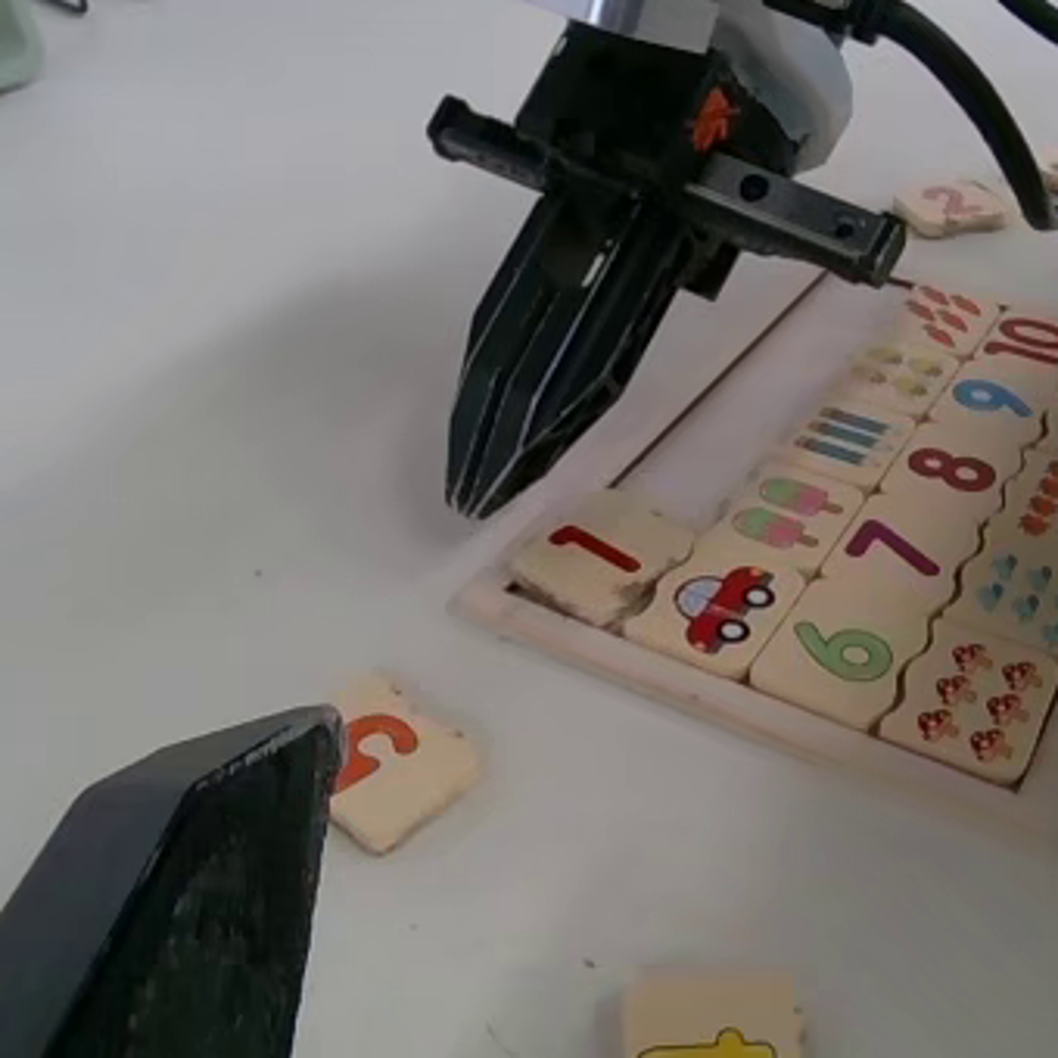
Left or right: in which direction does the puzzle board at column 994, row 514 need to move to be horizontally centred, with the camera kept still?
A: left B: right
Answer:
A
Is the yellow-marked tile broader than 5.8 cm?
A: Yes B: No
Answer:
B
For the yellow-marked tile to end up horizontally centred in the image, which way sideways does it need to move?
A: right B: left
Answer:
B
